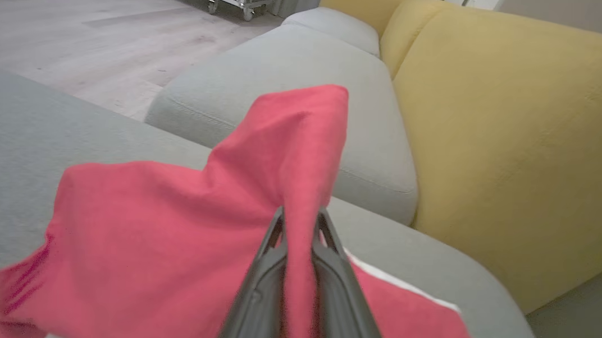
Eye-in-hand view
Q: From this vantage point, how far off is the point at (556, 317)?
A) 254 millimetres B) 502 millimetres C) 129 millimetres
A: B
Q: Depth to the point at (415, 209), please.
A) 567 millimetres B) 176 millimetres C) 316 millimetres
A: A
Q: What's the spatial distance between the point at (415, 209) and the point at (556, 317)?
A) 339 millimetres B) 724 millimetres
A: A
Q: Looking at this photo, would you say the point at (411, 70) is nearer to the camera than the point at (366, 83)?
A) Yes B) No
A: B
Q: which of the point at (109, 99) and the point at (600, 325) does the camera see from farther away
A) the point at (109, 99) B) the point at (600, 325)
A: A
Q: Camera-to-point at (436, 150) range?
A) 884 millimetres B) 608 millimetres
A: B
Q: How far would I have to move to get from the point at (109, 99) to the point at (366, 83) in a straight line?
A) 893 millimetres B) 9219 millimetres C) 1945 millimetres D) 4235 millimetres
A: A
